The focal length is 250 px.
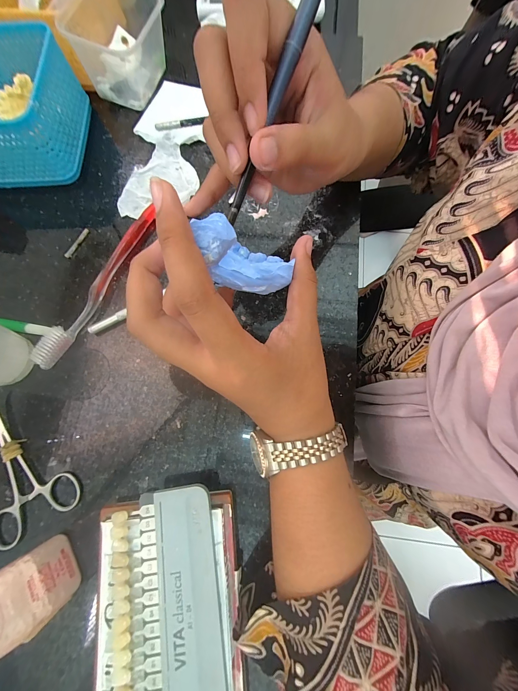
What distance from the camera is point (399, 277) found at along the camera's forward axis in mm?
209

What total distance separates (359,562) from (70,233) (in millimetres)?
362

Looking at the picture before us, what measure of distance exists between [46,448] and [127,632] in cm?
14.3

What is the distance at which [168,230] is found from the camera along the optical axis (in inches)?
3.57

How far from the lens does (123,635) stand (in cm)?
15.6

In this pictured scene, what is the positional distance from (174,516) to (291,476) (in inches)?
3.62

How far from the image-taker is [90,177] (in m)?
0.277

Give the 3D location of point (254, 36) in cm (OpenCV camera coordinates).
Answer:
(-0.2, -12.7, 10.3)

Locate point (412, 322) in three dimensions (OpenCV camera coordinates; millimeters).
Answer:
(120, -18, 195)

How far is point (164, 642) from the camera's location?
157mm

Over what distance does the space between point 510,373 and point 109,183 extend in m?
0.385

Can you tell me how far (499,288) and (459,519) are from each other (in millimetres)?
146

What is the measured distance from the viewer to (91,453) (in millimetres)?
208

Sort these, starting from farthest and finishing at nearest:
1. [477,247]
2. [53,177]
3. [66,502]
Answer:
[53,177] > [66,502] > [477,247]

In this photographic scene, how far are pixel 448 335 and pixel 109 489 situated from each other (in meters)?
0.277

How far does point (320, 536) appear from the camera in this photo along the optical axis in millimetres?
136

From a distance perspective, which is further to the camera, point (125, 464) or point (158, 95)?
point (158, 95)

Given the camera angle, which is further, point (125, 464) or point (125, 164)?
point (125, 164)

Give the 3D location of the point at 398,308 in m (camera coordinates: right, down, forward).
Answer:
(0.115, -0.030, 0.206)

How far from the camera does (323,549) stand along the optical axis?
134 millimetres

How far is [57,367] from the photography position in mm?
227

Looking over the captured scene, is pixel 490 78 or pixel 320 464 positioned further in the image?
pixel 490 78

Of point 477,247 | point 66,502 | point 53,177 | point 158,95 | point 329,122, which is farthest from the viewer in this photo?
point 158,95
